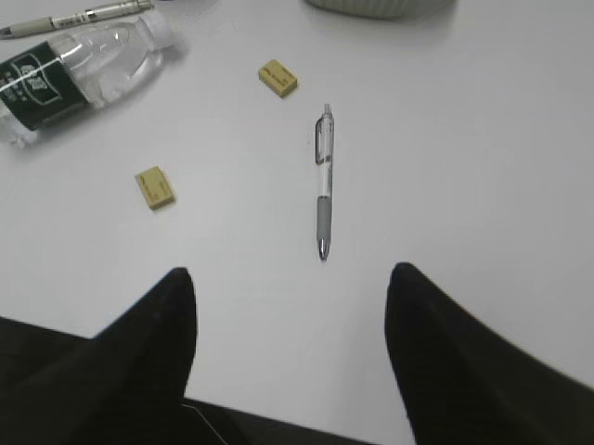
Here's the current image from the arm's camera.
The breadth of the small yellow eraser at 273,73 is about 2 cm.
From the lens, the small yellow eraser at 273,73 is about 42 cm away.
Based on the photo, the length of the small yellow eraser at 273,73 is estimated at 3 cm.
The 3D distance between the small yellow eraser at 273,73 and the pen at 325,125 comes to 7 cm.
